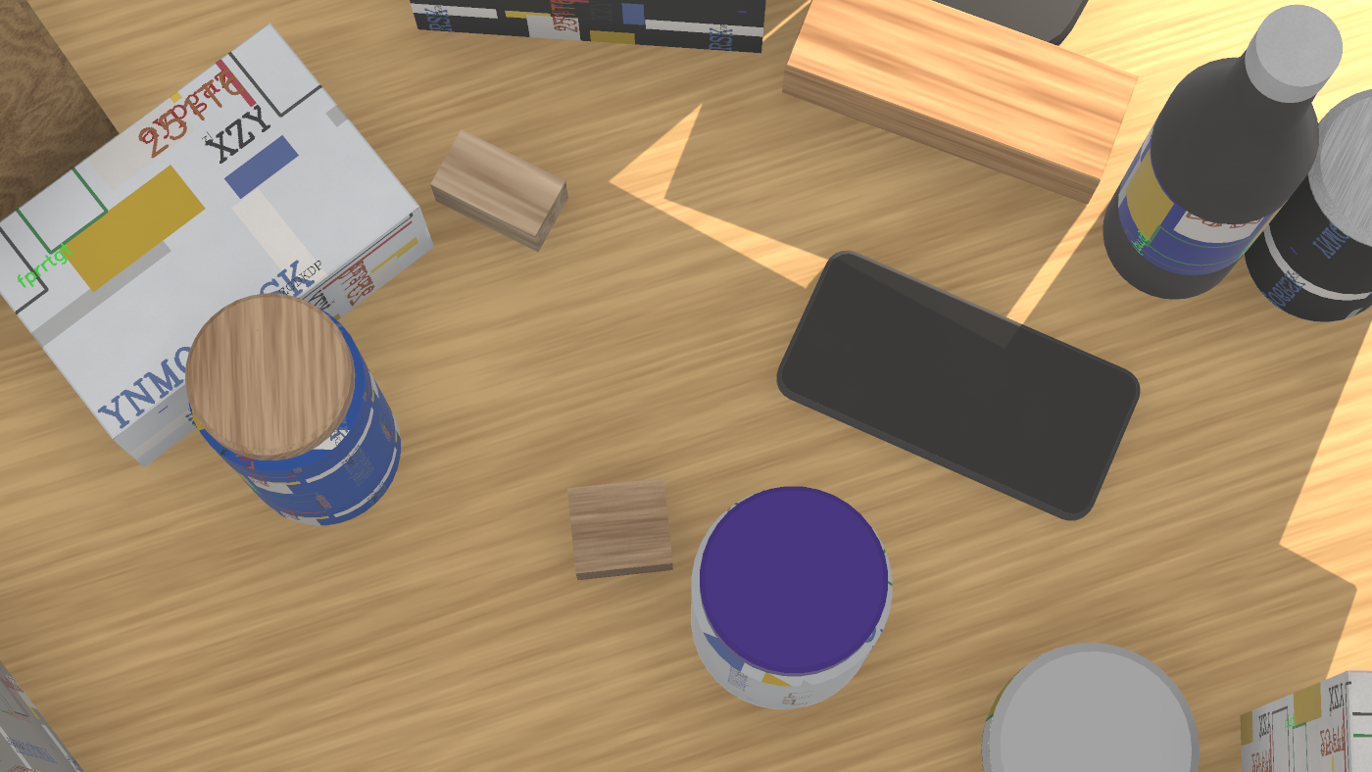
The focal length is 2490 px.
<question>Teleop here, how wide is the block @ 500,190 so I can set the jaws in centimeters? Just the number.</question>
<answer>3.2</answer>
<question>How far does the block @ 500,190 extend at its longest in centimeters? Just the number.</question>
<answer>5.4</answer>
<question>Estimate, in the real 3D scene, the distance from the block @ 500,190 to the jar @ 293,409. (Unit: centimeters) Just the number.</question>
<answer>18.6</answer>
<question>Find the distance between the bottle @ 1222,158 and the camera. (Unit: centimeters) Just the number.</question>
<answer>92.3</answer>
